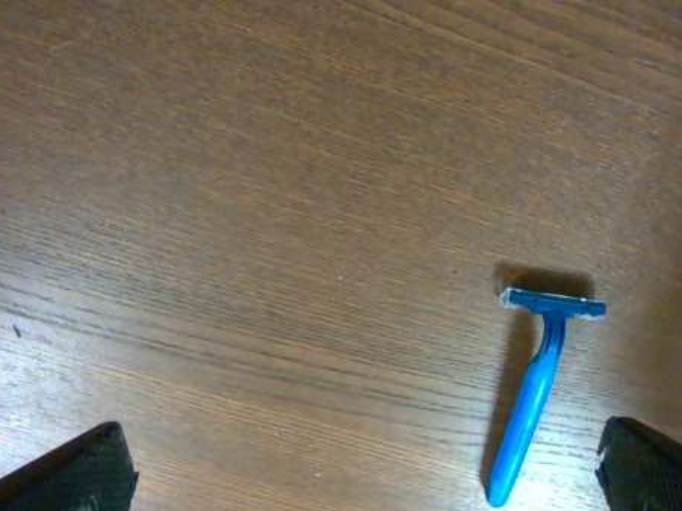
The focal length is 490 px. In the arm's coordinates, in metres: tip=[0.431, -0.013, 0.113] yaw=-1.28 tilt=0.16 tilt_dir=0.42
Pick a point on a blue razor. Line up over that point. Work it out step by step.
Blue razor: at (557, 307)
Spot straight below the gripper: (376, 268)
Error right in the image ~ 0.075 m
Error up in the image ~ -0.013 m
Image right, in the arm's axes = (cos(yaw), sin(yaw)) = (cos(-1.28), sin(-1.28)) = (0.287, -0.958)
Image up, in the arm's axes = (-sin(yaw), cos(yaw)) = (0.958, 0.287)
Move = error right * image right + error up * image up = 0.075 * (0.287, -0.958) + (-0.013) * (0.958, 0.287) = (0.009, -0.076) m
New position = tip + move = (0.431, -0.013) + (0.009, -0.076) = (0.440, -0.089) m
Length of the move = sqrt(0.009**2 + (-0.076)**2) = 0.077 m
Lined up already (within 0.02 m)? 0.077 >= 0.02, so no
